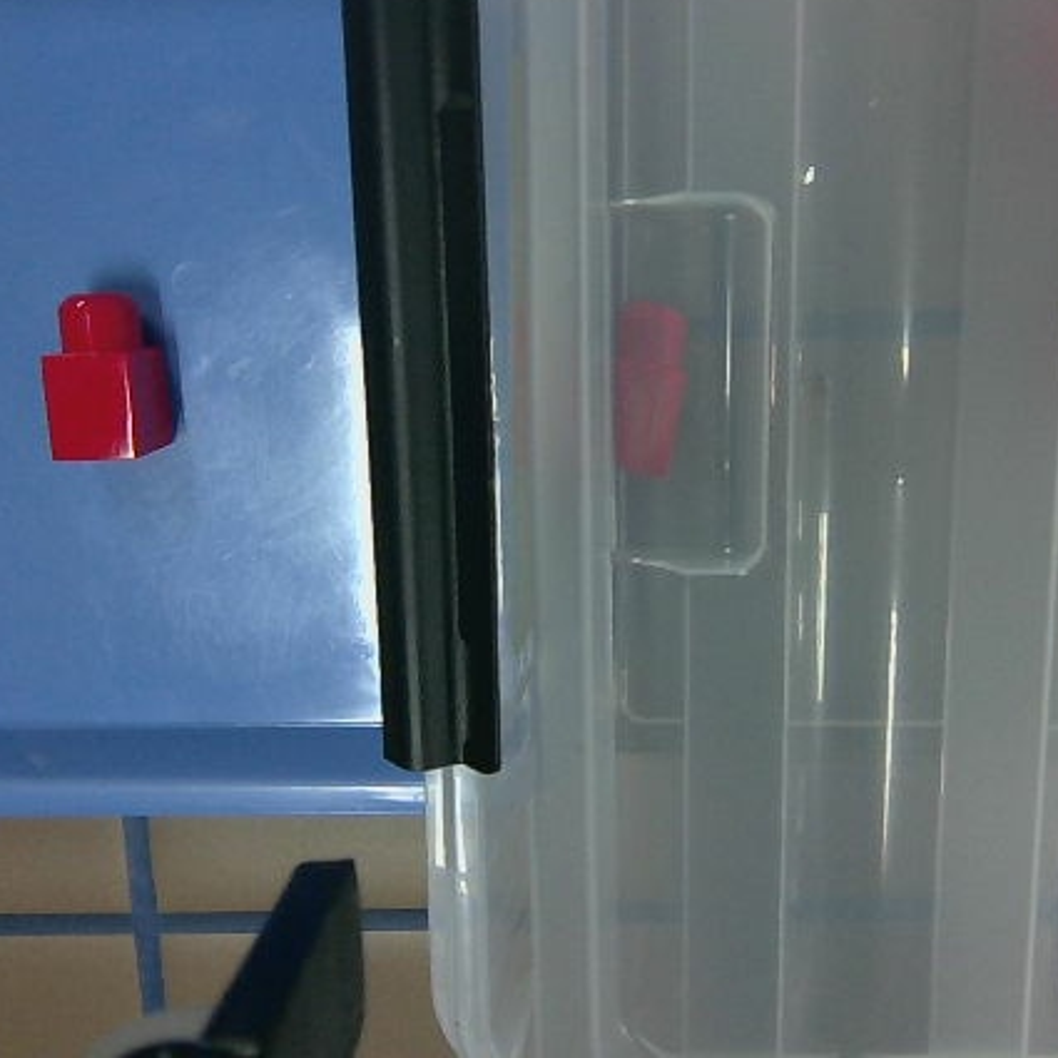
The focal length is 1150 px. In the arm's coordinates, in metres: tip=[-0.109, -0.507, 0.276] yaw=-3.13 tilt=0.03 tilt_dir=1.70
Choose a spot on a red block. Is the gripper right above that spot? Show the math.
Red block: at (108, 397)
Going straight down, the gripper lands at: (652, 512)
Offset right in the picture ≈ -0.186 m
Offset up in the picture ≈ 0.051 m
Picture right, in the arm's axes = (cos(yaw), sin(yaw)) = (cos(-3.13), sin(-3.13)) = (-1.000, -0.012)
Picture up, in the arm's axes = (-sin(yaw), cos(yaw)) = (0.012, -1.000)
Move = offset right × picture right + offset up × picture up = -0.186 × (-1.000, -0.012) + 0.051 × (0.012, -1.000) = (0.187, -0.049) m
Target = tip + move = (-0.109, -0.507) + (0.187, -0.049) = (0.078, -0.556) m
Distance to move = √(0.187² + (-0.049)²) = 0.193 m
Lined up (within 0.02 m)? 0.193 ≥ 0.02, so no
